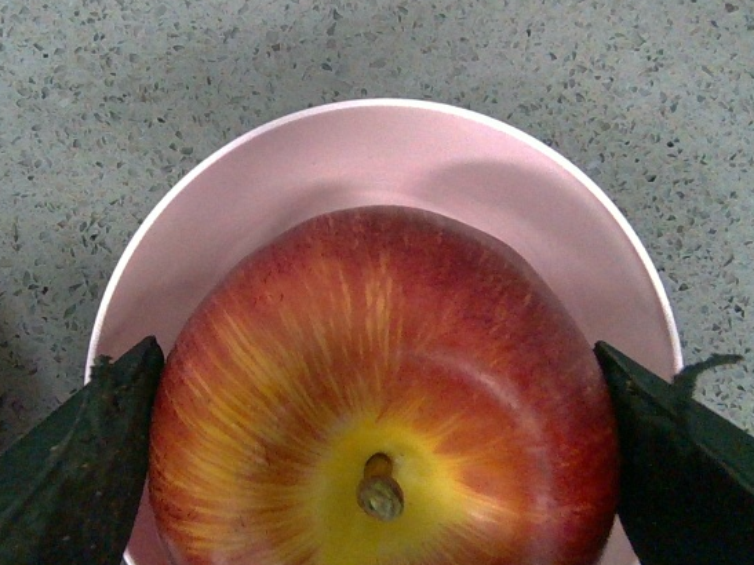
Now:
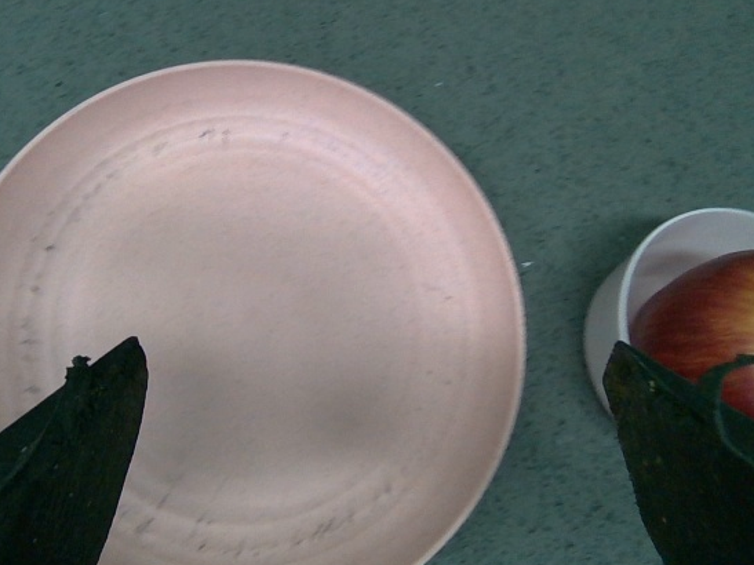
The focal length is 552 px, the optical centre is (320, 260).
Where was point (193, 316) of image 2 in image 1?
out of view
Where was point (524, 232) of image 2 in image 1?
[52, 237]
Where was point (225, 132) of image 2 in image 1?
out of view
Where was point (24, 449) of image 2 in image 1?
on the gripper
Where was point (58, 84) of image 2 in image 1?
out of view
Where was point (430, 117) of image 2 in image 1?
out of view
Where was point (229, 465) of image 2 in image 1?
out of view
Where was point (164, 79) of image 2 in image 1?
out of view
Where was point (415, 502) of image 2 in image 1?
out of view
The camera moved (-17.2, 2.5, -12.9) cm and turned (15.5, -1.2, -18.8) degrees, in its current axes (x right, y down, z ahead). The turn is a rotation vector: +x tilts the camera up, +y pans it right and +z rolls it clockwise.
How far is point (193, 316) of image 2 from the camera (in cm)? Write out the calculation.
In image 1: out of view, so can't triangulate
Depth by eye ≈ 23.0 cm
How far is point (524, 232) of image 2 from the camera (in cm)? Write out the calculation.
In image 1: (52, 237)
Lens distortion: small
Without the rotation = (52, 237) rotated by (-15.5, 1.2, 18.8) degrees = (62, 301)
Shift in x = 62 - 524 = -462 px
Pixels from centre = 62 - 320 = -258 px
Depth = (focal length · move right - pixels from centre · move ahead) / shift = (552 · (-17.2) - (-258) · (-12.9)) / (-462) = (-9494.4 - 3328.2) / (-462) = -12822.6 / (-462) = 27.8 cm
